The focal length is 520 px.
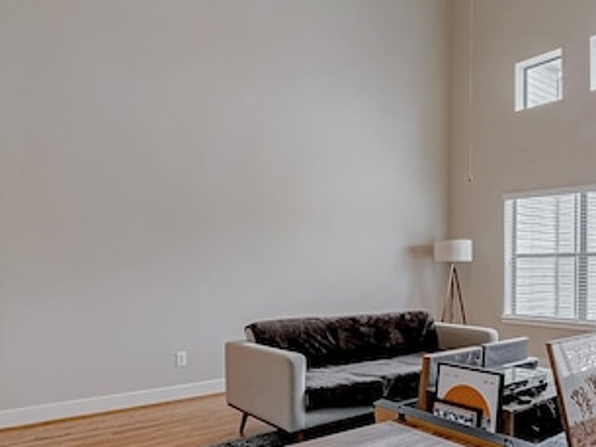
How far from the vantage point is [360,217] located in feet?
18.2

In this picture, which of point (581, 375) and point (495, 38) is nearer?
point (581, 375)

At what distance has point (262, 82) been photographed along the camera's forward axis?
5.05 metres

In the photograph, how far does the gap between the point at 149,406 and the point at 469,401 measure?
2.90 m

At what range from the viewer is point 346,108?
5556 mm

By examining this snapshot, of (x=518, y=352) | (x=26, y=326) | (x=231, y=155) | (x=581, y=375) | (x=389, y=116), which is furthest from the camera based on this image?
(x=389, y=116)

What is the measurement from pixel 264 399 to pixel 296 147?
9.03 ft

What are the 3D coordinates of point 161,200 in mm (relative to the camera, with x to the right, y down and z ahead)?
(-1060, -165, 4501)

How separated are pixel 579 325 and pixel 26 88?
514 centimetres

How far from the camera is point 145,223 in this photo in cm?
443

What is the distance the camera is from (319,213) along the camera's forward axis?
17.3 ft

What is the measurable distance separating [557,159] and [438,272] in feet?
6.24

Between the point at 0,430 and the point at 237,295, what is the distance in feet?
6.29

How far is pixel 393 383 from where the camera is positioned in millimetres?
3239

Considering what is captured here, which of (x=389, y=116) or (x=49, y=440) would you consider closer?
(x=49, y=440)

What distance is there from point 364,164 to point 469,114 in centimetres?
166

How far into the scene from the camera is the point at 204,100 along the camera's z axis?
475 cm

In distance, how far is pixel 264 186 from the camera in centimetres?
498

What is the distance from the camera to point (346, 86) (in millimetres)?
5569

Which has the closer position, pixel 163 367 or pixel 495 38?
pixel 163 367

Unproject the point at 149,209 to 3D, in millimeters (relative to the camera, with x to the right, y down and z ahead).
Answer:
(-1139, -84, 4447)

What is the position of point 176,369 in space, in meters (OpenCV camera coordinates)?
(-0.97, 1.24, 4.45)

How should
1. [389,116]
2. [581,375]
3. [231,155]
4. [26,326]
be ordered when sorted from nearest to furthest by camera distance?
[581,375], [26,326], [231,155], [389,116]
